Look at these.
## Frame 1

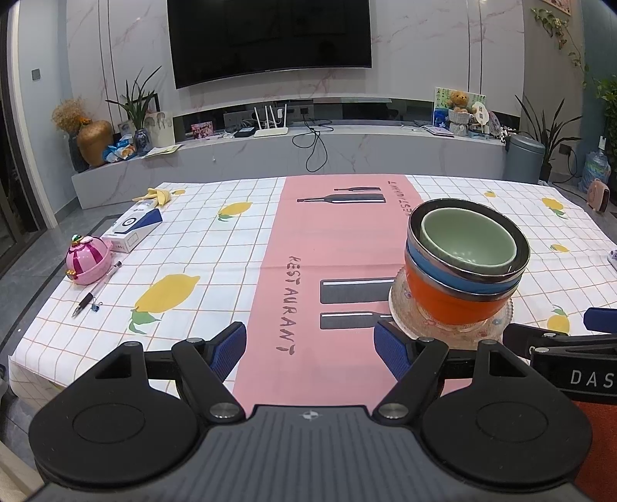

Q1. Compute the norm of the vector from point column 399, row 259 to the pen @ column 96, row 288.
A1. About 0.469 metres.

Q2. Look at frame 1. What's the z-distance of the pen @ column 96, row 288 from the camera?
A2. 0.364 metres, roughly.

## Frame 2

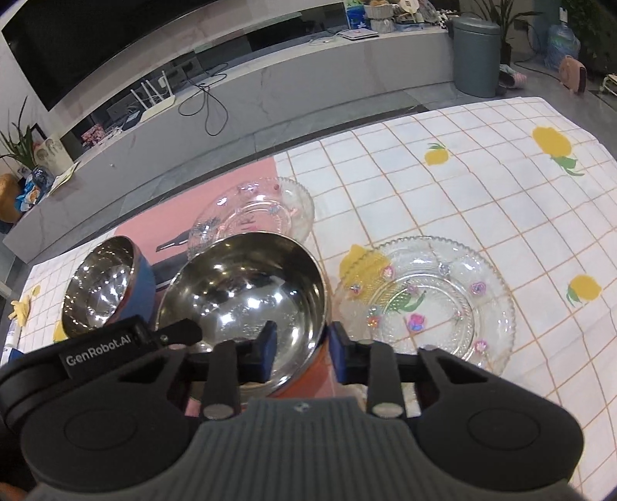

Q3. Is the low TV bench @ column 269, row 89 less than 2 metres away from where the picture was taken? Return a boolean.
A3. true

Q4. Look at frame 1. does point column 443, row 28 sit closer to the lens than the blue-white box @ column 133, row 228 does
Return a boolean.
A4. false

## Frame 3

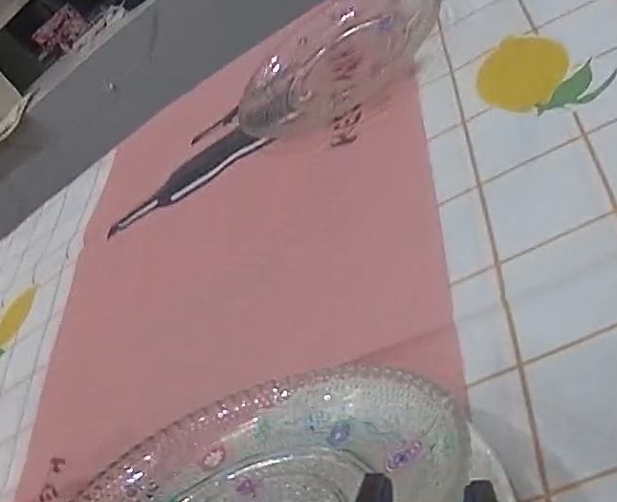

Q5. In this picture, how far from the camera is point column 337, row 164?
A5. It's about 0.365 metres away.

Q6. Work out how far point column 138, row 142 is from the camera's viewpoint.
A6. Around 0.600 metres.

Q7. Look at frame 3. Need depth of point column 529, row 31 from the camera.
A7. That's 0.337 metres.

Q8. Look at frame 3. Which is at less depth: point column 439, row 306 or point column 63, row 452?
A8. Point column 439, row 306 is closest.

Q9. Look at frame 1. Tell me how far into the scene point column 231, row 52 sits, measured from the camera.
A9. It's 1.312 metres away.

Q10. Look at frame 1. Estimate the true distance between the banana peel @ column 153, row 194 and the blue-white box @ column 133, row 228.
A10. About 0.180 metres.

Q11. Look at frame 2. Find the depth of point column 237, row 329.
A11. About 0.200 metres.

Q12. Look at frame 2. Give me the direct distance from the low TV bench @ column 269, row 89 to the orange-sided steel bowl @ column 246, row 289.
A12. approx 1.169 metres

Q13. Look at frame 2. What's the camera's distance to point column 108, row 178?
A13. Around 1.208 metres.

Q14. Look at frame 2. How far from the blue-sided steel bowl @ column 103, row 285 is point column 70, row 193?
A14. approx 1.459 metres

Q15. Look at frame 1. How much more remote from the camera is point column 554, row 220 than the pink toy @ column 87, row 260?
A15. By about 0.105 metres.

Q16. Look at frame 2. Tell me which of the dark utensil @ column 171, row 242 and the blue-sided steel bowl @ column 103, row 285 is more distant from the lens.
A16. The dark utensil is the more distant one.

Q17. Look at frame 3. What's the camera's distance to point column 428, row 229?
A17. Close to 0.292 metres.

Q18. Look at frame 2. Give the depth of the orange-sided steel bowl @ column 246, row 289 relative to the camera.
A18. Roughly 0.210 metres.

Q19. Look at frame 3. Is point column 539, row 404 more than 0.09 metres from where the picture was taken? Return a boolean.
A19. true

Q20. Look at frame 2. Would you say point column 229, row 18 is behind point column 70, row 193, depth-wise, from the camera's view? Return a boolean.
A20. false

